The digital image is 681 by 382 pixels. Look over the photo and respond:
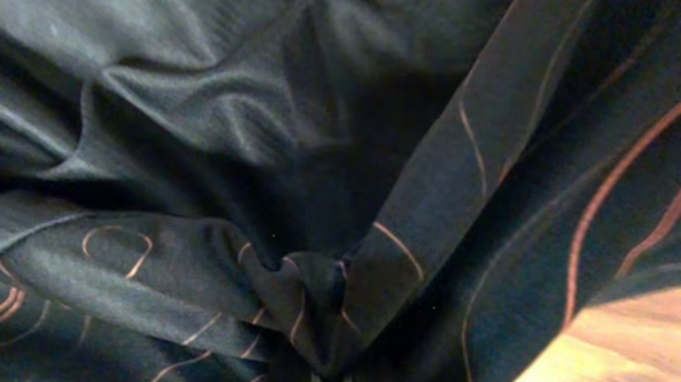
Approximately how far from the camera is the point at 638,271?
0.137m

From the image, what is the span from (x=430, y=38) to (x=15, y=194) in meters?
0.150

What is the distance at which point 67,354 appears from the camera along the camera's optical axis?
0.510ft

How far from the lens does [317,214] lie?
14.2 centimetres

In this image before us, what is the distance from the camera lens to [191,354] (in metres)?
0.155

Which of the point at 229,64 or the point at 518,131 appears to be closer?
the point at 518,131

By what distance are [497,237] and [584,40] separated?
5.6 cm

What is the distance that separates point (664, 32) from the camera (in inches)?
4.56

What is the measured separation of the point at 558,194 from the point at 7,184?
0.180 m

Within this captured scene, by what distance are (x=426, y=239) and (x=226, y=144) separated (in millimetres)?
75

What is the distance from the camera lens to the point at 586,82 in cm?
11.7

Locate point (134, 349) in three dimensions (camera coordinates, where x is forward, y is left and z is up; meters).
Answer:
(0.155, 0.075, -0.057)

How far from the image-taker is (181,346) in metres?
0.155

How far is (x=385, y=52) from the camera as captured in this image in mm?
132

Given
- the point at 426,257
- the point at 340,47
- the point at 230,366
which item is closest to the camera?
the point at 426,257

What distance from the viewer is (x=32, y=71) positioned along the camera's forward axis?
0.477 feet

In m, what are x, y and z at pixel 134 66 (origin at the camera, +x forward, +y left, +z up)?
(0.142, 0.069, 0.042)

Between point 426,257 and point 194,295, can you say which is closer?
point 426,257

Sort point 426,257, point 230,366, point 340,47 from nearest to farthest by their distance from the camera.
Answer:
point 426,257 < point 340,47 < point 230,366

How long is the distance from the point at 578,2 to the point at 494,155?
45mm

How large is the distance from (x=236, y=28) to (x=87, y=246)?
0.284 ft

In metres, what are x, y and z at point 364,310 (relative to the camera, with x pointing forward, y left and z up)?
(0.100, -0.005, -0.027)

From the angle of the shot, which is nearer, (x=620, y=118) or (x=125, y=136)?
(x=620, y=118)
